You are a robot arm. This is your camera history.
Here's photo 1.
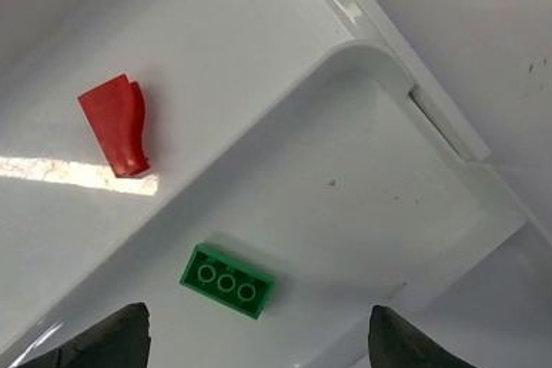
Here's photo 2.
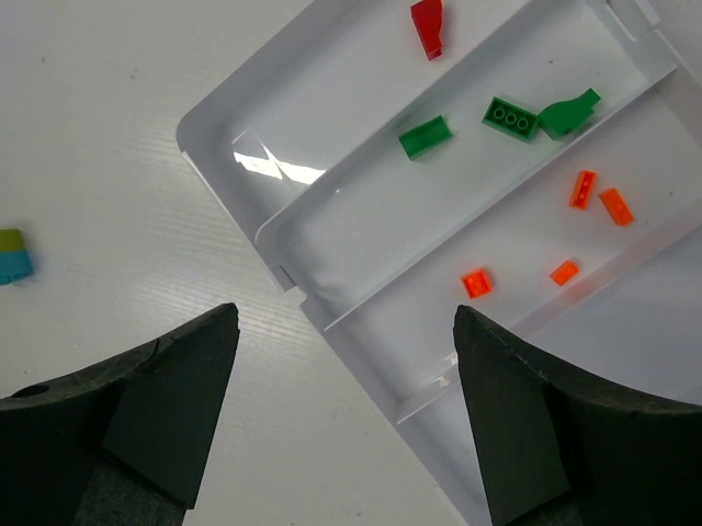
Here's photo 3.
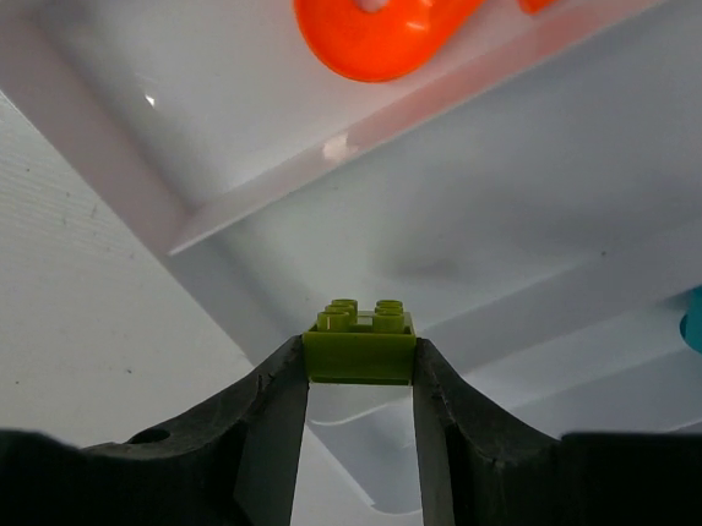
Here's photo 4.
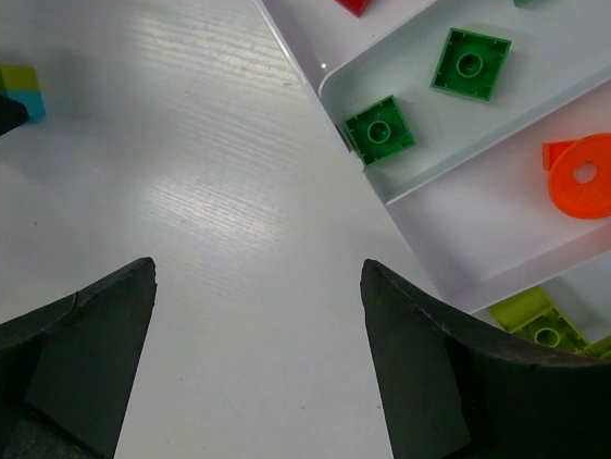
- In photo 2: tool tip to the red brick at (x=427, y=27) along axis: 20.8 centimeters
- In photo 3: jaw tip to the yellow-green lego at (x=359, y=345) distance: 1.1 centimeters
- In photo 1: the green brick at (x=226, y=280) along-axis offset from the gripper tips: 4.2 centimeters
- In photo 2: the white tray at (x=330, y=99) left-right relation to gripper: left
